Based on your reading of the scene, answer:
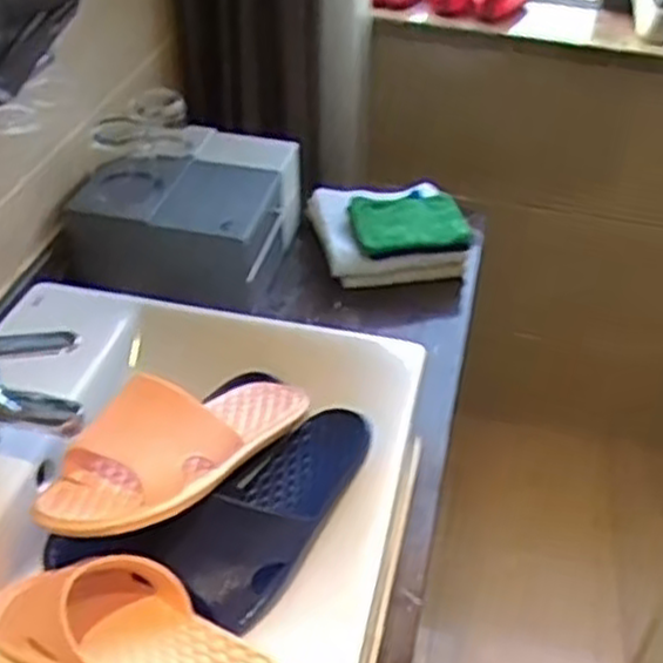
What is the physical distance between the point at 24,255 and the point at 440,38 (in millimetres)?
604

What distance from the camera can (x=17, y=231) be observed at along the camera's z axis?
899 millimetres

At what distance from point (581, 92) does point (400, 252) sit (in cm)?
37.5

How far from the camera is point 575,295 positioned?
1.530 meters

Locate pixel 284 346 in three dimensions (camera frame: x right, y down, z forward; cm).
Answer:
(-4.5, 1.5, 82.9)

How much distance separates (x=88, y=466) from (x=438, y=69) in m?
0.781

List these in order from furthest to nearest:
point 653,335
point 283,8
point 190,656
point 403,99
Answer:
1. point 653,335
2. point 403,99
3. point 283,8
4. point 190,656

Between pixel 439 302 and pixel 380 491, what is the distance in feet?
1.458

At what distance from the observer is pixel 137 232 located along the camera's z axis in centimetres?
96.7

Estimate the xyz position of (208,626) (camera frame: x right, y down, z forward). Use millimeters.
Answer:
(-93, 224, 654)

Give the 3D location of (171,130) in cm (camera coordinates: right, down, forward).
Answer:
(-19.4, -24.6, 106.5)

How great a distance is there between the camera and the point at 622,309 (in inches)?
60.61

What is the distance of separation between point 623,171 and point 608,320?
0.347 meters

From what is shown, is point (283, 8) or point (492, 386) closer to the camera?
point (283, 8)

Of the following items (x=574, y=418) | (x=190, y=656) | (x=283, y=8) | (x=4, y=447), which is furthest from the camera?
(x=574, y=418)

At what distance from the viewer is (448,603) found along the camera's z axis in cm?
202.3

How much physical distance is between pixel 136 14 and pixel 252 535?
2.284 ft

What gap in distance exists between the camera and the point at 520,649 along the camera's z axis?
2.053m

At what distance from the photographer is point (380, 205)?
3.660ft

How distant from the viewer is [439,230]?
106.6 cm

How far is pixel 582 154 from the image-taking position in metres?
1.324

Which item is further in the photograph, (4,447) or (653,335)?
(653,335)

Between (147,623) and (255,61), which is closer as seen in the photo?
(147,623)
